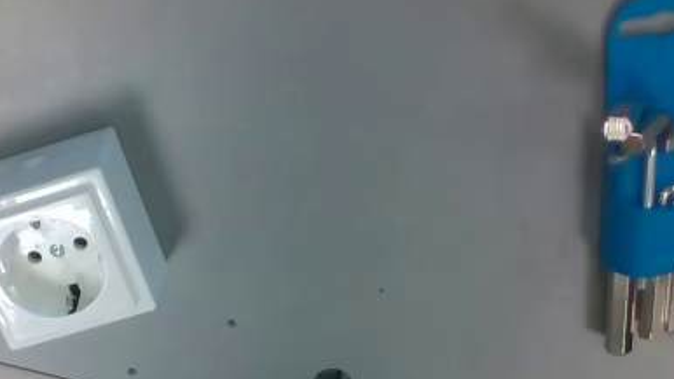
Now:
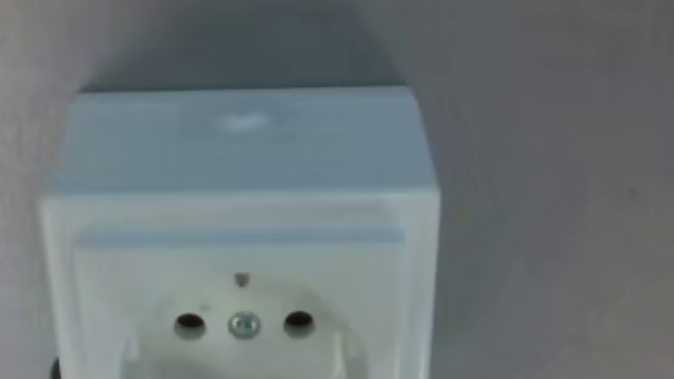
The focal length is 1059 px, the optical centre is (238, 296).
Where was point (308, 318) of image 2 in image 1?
[83, 239]
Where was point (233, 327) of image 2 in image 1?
[53, 252]
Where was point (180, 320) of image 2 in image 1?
[30, 255]
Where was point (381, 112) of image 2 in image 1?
[93, 141]
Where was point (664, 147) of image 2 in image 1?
[240, 120]
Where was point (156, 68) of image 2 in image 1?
out of view
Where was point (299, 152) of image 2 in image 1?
[51, 168]
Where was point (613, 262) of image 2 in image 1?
[245, 180]
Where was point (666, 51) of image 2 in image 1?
[218, 78]
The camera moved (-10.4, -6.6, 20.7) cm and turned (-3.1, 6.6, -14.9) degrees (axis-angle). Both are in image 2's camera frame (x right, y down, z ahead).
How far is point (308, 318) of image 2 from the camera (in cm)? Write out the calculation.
In image 1: (83, 239)
Lens distortion: small
With the camera's turn undone = (83, 239) rotated by (3.1, -6.6, 14.9) degrees = (-16, 125)
Shift in x = -16 - 308 = -324 px
Pixels from centre = -16 - 238 = -254 px
Depth = (focal length · move right - pixels from centre · move ahead) / shift = (1059 · (-10.4) - (-254) · 20.7) / (-324) = (-11013.6 - (-5257.8)) / (-324) = -5755.8 / (-324) = 17.8 cm
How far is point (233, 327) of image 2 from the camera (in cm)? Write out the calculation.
In image 1: (53, 252)
Lens distortion: small
With the camera's turn undone = (53, 252) rotated by (3.1, -6.6, 14.9) degrees = (-50, 129)
Shift in x = -50 - 233 = -283 px
Pixels from centre = -50 - 238 = -288 px
Depth = (focal length · move right - pixels from centre · move ahead) / shift = (1059 · (-10.4) - (-288) · 20.7) / (-283) = (-11013.6 - (-5961.6)) / (-283) = -5052 / (-283) = 17.9 cm
